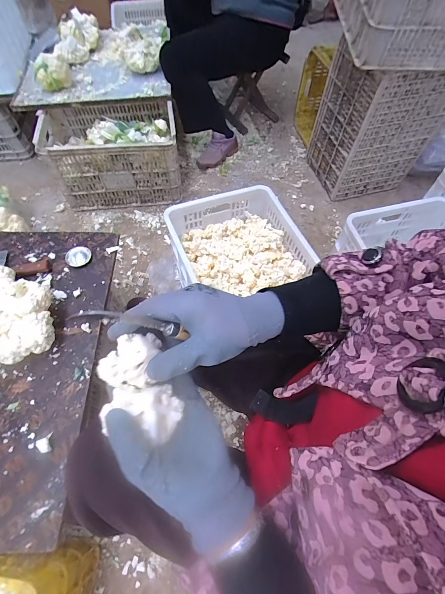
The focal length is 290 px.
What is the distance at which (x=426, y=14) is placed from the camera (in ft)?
2.458

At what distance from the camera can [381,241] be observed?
1054 mm

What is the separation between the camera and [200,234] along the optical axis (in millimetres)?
984

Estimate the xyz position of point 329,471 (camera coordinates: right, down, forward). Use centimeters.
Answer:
(8.7, 14.1, 23.2)

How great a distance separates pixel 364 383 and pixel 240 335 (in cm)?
12.0

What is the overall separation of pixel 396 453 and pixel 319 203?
1.329m

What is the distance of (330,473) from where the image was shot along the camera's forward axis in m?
0.232

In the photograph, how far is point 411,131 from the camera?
3.692 feet

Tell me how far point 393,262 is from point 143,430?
1.056 ft

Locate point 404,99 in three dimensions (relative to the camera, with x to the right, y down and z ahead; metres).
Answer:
(0.620, -0.671, 0.976)

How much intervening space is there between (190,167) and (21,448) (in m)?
1.348

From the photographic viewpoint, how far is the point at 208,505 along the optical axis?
0.253 meters

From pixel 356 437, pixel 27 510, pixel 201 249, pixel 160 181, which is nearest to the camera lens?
pixel 356 437

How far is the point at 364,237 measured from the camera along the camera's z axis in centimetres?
100.5

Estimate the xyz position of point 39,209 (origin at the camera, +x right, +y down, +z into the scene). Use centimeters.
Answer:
(-83.1, -39.6, 130.0)

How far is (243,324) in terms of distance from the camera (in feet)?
0.950

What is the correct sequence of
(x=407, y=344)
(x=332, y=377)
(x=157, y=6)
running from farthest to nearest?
(x=157, y=6)
(x=332, y=377)
(x=407, y=344)

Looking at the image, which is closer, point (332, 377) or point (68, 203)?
point (332, 377)

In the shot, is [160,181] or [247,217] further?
[160,181]

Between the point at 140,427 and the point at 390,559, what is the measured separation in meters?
0.200

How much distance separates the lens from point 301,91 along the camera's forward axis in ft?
5.469

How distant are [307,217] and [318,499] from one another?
1.237 m

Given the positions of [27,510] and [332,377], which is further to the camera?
[27,510]
